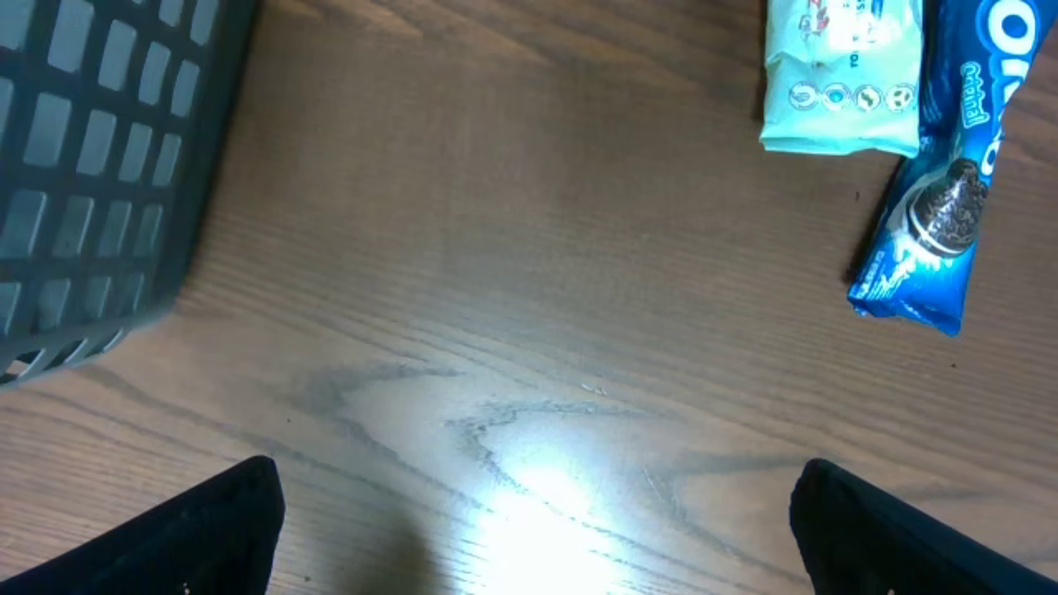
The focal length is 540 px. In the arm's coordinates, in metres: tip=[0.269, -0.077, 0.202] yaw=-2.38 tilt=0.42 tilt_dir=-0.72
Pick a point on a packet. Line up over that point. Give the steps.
Packet: pixel (843, 52)
Where the gripper would land: (544, 344)
Offset right in the picture ≈ 0.144 m
Offset up in the picture ≈ 0.148 m
Picture right, in the arm's axes = (cos(yaw), sin(yaw)) = (cos(-2.38), sin(-2.38)) = (-0.724, -0.690)
Picture up, in the arm's axes = (-sin(yaw), cos(yaw)) = (0.690, -0.724)
Move = offset right · picture right + offset up · picture up = 0.144 · (-0.724, -0.690) + 0.148 · (0.690, -0.724) = (-0.002, -0.207) m
New position = tip + move = (0.269, -0.077) + (-0.002, -0.207) = (0.267, -0.284) m
Length of the move = √((-0.002)² + (-0.207)²) = 0.207 m
Lined up already (within 0.02 m)? 0.207 ≥ 0.02, so no
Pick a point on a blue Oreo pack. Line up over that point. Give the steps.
Blue Oreo pack: pixel (986, 33)
Where the gripper would land: (544, 344)
Offset right in the picture ≈ 0.202 m
Offset up in the picture ≈ 0.151 m
Picture right, in the arm's axes = (cos(yaw), sin(yaw)) = (cos(-2.38), sin(-2.38)) = (-0.724, -0.690)
Picture up, in the arm's axes = (-sin(yaw), cos(yaw)) = (0.690, -0.724)
Move = offset right · picture right + offset up · picture up = 0.202 · (-0.724, -0.690) + 0.151 · (0.690, -0.724) = (-0.042, -0.249) m
New position = tip + move = (0.269, -0.077) + (-0.042, -0.249) = (0.227, -0.326) m
Length of the move = √((-0.042)² + (-0.249)²) = 0.253 m
Lined up already (within 0.02 m)? 0.253 ≥ 0.02, so no
